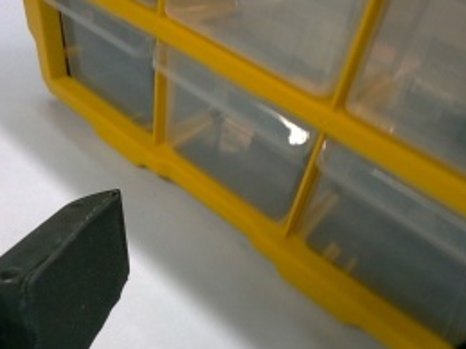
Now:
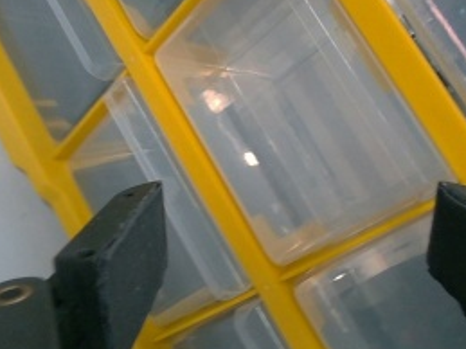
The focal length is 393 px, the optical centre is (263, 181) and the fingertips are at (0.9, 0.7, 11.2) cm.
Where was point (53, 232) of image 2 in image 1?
[181, 199]
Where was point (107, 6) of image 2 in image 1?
[124, 6]
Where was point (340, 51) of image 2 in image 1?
out of view
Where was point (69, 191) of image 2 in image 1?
[175, 161]
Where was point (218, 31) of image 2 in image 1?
out of view
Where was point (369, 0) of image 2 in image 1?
out of view
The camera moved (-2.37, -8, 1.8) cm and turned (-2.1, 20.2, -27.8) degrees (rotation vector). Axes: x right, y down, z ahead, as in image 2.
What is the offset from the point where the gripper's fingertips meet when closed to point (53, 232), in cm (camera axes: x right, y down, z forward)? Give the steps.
In image 1: (181, 199)
Lens distortion: small
Without the rotation = (181, 199) rotated by (2.1, -20.2, 27.8) degrees = (29, 103)
Disparity in y = 103 - 232 = -129 px
Pixels from centre = 103 - 181 = -78 px
Depth = (focal length · move down - pixels from centre · move ahead) / disparity = (393 · (-8) - (-78) · 1.8) / (-129) = (-3144 - (-140.4)) / (-129) = -3003.6 / (-129) = 23.3 cm
Right of the camera ≈ -12.6 cm
Down from the camera ≈ 3.1 cm
From the fingertips = (right, down, depth) - fingertips = (-12.6, 3.1, 23.3) - (0.9, 0.7, 11.2) = (-13.5, 2.4, 12.1) cm
Between the fingers? no
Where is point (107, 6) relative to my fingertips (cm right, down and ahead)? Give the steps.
In image 1: (124, 6)
Lens distortion: small
Without the rotation = (124, 6) rotated by (2.1, -20.2, 27.8) degrees = (72, -133)
Disparity in y = -133 - 6 = -139 px
Pixels from centre = -133 - 181 = -314 px
Depth = (focal length · move down - pixels from centre · move ahead) / disparity = (393 · (-8) - (-314) · 1.8) / (-139) = (-3144 - (-565.2)) / (-139) = -2578.8 / (-139) = 18.6 cm
Right of the camera ≈ -7.5 cm
Down from the camera ≈ -8.4 cm
From the fingertips = (right, down, depth) - fingertips = (-7.5, -8.4, 18.6) - (0.9, 0.7, 11.2) = (-8.4, -9.1, 7.4) cm
Between the fingers? no
